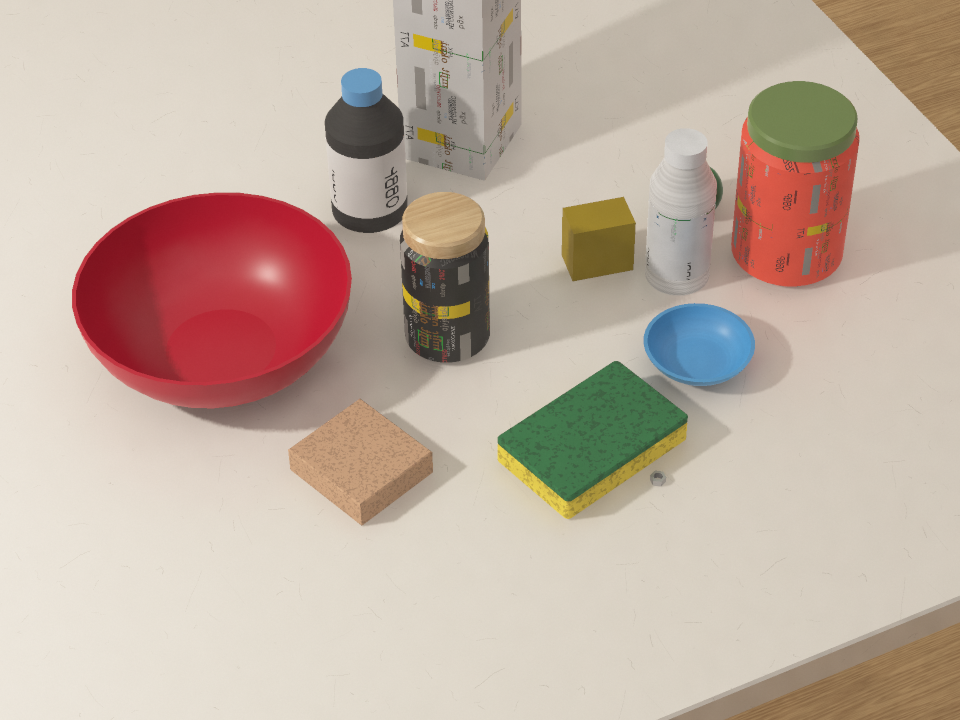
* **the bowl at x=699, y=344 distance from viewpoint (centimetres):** 157
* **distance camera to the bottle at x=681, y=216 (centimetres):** 155
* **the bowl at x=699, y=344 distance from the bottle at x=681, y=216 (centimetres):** 9
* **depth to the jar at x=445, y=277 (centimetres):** 149
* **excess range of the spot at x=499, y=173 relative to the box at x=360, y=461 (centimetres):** 24
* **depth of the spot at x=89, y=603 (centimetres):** 141
